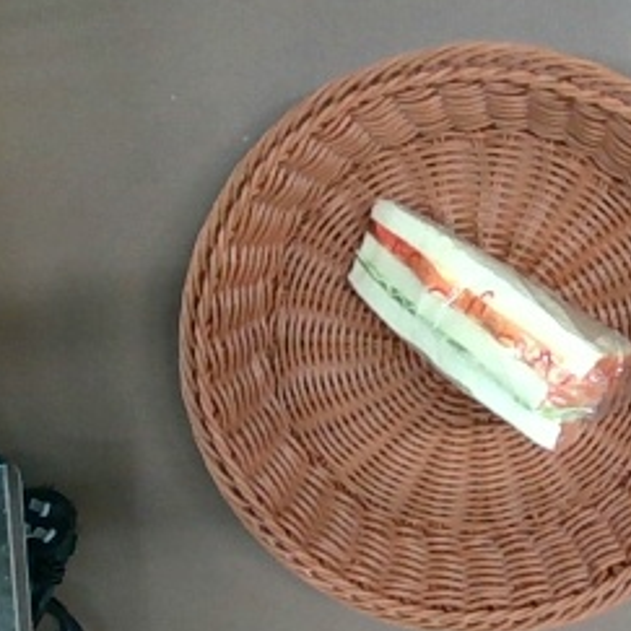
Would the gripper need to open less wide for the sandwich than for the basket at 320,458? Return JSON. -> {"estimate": "yes"}
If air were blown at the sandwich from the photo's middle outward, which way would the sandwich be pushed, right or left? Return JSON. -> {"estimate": "right"}
